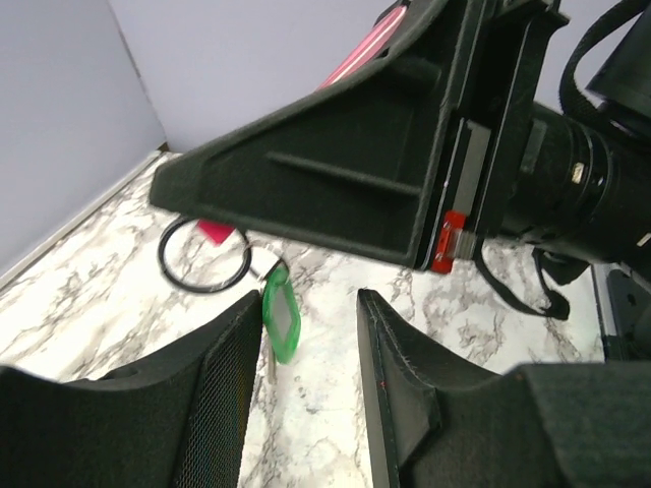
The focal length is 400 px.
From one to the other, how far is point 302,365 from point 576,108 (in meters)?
0.318

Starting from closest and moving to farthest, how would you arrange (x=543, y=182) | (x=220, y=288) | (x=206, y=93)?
(x=543, y=182) < (x=220, y=288) < (x=206, y=93)

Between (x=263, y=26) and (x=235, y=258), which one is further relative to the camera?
(x=263, y=26)

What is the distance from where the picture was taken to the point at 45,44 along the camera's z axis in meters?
0.567

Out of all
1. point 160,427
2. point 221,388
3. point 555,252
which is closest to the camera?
point 160,427

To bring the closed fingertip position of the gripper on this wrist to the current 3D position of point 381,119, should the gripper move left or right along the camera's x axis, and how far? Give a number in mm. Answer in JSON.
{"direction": "right", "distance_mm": 25}

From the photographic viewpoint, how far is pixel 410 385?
0.061m

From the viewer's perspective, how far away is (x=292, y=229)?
123 mm

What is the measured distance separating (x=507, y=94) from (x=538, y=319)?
0.350 meters

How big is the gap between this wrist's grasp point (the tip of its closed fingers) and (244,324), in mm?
42

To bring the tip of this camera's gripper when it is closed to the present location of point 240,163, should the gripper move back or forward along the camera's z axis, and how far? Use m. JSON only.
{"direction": "back", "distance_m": 0.031}

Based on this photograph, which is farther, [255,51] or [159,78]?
[159,78]

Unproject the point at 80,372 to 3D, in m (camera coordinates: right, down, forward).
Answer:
(-0.262, 0.130, 0.417)

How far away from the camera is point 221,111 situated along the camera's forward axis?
2.381 ft

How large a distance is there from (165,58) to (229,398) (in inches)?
29.42

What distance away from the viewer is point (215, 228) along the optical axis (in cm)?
12.4

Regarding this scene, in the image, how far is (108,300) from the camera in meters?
0.490

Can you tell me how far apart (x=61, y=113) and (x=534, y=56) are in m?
0.694

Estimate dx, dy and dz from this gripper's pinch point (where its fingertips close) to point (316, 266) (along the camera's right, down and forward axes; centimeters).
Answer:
(-0.8, 0.3, 34.9)

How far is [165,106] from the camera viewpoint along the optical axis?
759 mm

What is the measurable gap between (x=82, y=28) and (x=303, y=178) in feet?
2.290

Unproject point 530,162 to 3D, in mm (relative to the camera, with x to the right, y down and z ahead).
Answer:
(71, -31, 140)

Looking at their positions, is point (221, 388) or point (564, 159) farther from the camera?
point (564, 159)

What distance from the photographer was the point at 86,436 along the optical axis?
44mm

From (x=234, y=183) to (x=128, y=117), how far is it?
28.62 inches

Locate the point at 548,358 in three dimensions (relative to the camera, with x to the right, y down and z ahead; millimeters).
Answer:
(209, 104, 377)

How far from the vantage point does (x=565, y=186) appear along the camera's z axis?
149 mm
